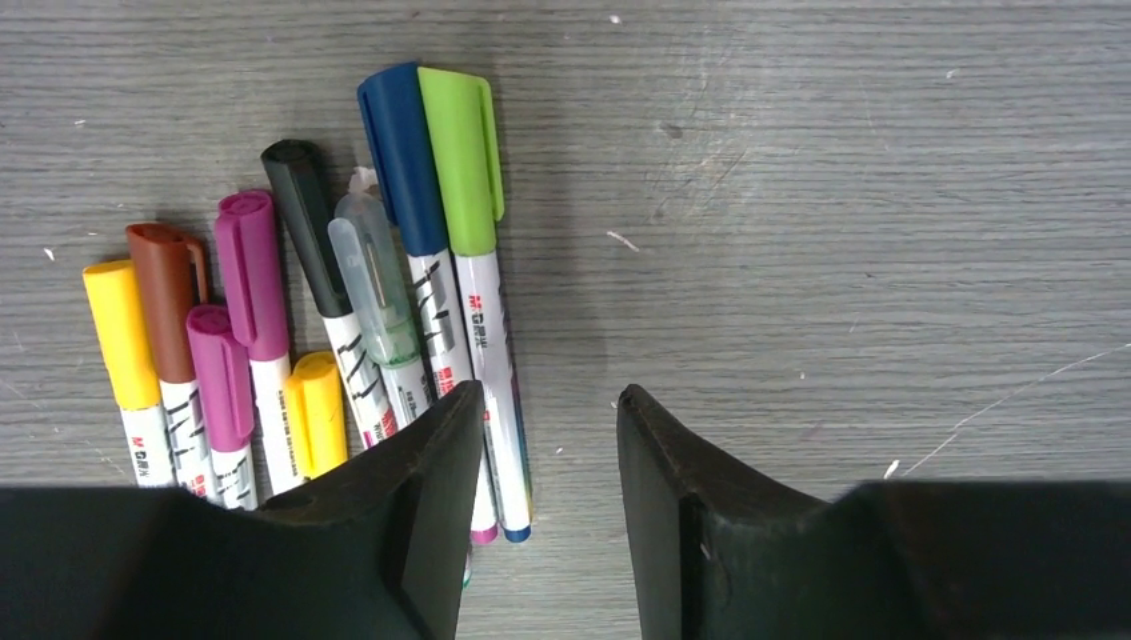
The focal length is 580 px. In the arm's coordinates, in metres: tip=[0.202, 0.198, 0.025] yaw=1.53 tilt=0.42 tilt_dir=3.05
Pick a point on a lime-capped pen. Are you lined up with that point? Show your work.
Lime-capped pen: pixel (487, 334)
Spot straight below the gripper: (546, 364)
Offset right in the picture: about -0.015 m
Offset up in the picture: about 0.015 m
Picture right, in the arm's axes = (cos(yaw), sin(yaw)) = (cos(1.53), sin(1.53)) = (0.041, 0.999)
Picture up, in the arm's axes = (-sin(yaw), cos(yaw)) = (-0.999, 0.041)
Move = offset right * picture right + offset up * picture up = -0.015 * (0.041, 0.999) + 0.015 * (-0.999, 0.041) = (-0.016, -0.014) m
Goal = tip + move = (0.202, 0.198) + (-0.016, -0.014) = (0.186, 0.184) m
Distance to move = sqrt((-0.016)^2 + (-0.014)^2) = 0.021 m
Lined up (within 0.02 m)? 0.021 >= 0.02, so no
